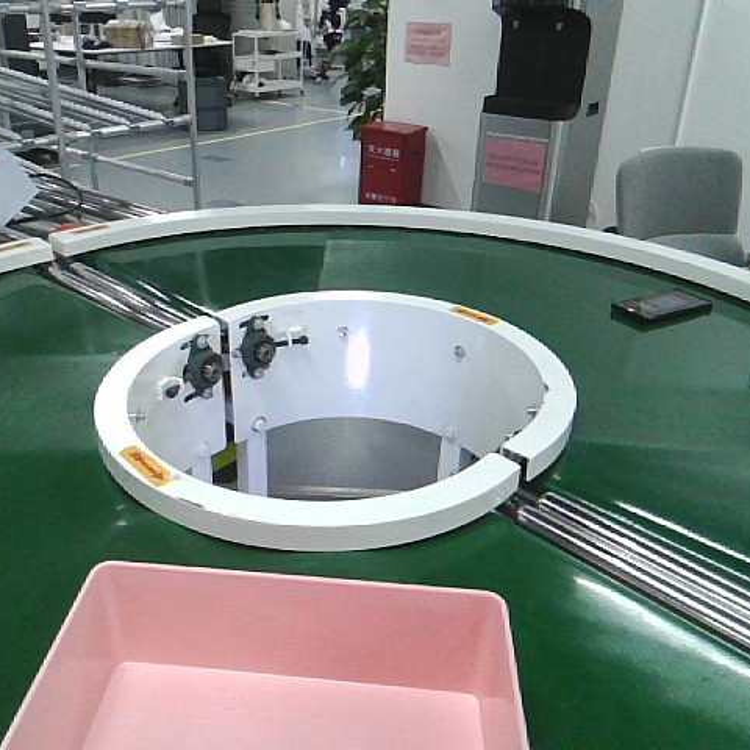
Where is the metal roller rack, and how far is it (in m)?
(52, 103), 2.395 m
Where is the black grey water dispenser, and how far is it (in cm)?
(538, 155), 331.2 cm
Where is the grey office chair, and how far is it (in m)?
(686, 199), 2.218 m
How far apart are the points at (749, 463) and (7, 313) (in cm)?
116.3
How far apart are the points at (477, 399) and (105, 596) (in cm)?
76.2
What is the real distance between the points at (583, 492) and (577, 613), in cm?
20.3
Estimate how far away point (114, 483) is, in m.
0.879
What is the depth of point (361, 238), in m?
1.713
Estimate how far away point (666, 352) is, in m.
1.182
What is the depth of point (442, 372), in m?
1.268
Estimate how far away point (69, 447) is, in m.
0.943
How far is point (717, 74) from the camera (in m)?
3.115
